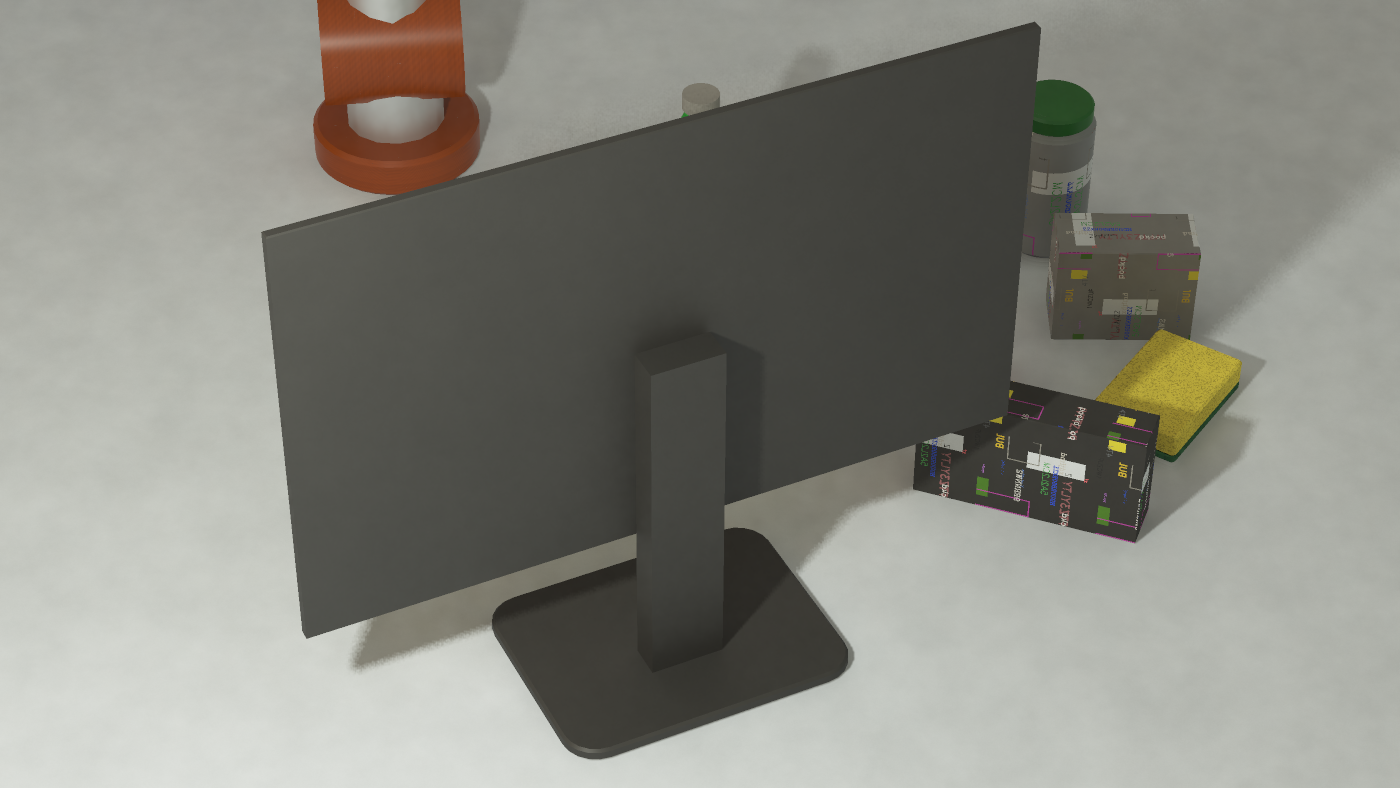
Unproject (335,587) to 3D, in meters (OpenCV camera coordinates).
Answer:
(-0.239, 0.127, 2.081)

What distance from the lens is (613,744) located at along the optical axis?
217.7cm

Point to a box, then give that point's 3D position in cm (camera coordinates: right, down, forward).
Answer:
(1122, 275), at (33.3, -9.3, 249.7)

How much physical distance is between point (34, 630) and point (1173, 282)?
3.013ft

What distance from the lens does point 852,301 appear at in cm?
214.0

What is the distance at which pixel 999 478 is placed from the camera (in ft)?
7.743

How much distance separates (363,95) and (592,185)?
70.9cm

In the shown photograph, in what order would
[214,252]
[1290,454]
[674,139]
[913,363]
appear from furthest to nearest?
[214,252] → [1290,454] → [913,363] → [674,139]

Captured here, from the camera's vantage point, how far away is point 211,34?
287.6 centimetres

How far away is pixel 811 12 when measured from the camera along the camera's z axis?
2.909 metres

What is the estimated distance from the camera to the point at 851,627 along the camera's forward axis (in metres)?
2.282

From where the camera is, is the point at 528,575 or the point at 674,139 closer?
the point at 674,139

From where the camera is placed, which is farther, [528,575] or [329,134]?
[329,134]

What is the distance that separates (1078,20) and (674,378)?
96.6cm

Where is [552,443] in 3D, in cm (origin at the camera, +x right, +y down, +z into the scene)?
(-9.7, 3.3, 209.3)

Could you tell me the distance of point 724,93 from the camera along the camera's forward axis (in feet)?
9.209

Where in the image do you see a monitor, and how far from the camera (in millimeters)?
[651,373], 2061 millimeters

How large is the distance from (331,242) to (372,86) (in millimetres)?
742

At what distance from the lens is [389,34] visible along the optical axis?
2612mm
